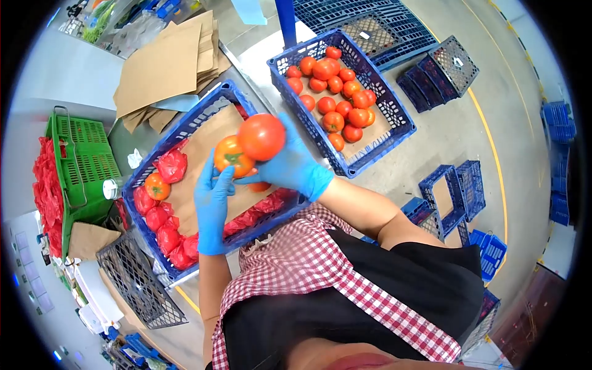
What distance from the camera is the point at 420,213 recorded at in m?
1.147

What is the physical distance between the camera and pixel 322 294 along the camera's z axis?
0.572ft

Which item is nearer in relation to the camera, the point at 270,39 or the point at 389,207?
the point at 389,207

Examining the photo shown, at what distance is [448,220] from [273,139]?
6.121 feet

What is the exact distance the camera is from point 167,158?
0.423 metres

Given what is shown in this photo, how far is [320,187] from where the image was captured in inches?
12.74

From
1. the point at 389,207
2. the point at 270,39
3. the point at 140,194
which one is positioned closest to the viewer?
the point at 389,207

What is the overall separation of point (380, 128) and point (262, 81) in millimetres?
601

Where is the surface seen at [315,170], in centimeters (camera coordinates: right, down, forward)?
(3.9, -2.0, 31.5)

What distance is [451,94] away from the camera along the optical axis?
2.597ft

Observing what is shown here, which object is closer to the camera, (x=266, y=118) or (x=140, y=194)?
(x=266, y=118)

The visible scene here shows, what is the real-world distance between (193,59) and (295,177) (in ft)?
1.664

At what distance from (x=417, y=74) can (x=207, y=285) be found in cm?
158.5

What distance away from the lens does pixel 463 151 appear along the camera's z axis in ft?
4.240

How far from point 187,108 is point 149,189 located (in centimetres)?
29.8

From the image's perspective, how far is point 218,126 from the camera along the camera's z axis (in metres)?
0.464

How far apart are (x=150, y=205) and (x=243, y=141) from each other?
429 mm

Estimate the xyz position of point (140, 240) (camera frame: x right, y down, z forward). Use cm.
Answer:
(-68.7, 26.1, 62.2)

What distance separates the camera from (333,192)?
0.322m

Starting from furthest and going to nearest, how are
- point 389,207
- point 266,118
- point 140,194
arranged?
point 140,194, point 389,207, point 266,118

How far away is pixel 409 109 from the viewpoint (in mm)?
1308

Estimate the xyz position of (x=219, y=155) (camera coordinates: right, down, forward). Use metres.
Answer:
(-0.124, -0.047, 0.302)
